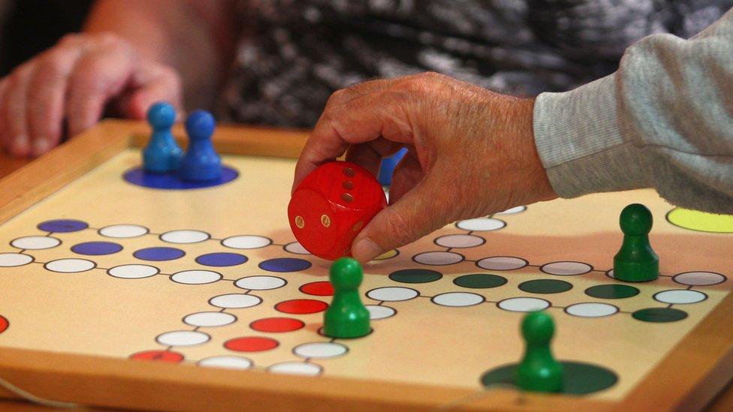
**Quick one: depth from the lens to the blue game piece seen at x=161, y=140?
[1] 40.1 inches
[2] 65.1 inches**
1

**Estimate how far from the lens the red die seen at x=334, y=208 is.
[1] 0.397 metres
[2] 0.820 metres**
2

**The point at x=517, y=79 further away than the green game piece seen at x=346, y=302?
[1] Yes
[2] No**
1

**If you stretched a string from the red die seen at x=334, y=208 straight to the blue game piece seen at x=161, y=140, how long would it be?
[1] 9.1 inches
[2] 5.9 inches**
1

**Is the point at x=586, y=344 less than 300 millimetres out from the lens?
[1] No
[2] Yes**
1

